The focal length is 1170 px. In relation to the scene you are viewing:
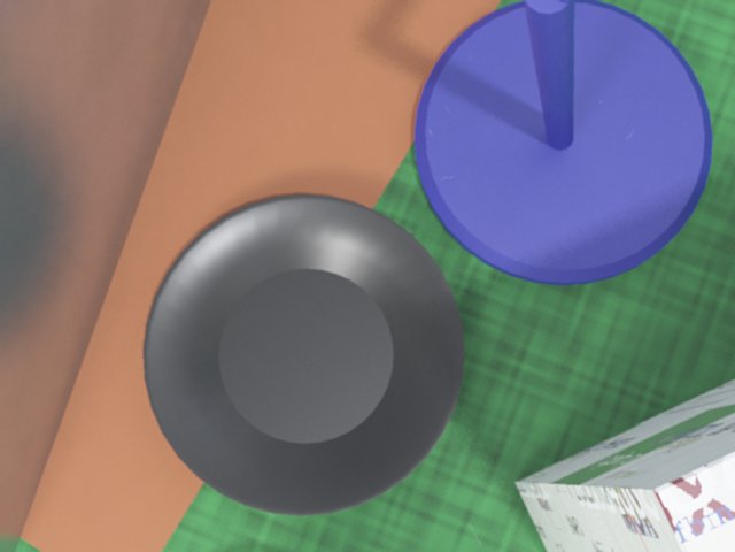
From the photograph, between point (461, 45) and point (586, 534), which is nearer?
point (586, 534)

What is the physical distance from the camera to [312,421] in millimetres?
532

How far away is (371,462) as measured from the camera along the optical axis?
0.519m

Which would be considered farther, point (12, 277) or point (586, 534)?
point (12, 277)

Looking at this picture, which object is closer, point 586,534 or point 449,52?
point 586,534

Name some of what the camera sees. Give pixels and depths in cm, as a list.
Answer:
- plate (303,354): 53.7 cm

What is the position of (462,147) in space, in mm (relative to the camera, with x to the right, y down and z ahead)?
(43, -59, 537)

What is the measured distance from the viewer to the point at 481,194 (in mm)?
533

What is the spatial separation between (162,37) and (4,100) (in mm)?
149

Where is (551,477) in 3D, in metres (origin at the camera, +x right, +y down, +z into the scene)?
(0.067, 0.074, 0.428)

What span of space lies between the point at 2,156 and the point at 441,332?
0.707 feet

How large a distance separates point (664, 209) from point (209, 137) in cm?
21.5

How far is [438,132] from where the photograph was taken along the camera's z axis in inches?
21.20

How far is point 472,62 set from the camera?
544 mm

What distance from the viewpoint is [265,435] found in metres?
0.532

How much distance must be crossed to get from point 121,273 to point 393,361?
0.443 ft

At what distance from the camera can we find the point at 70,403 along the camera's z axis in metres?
0.542

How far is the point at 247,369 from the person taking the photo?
1.763 ft
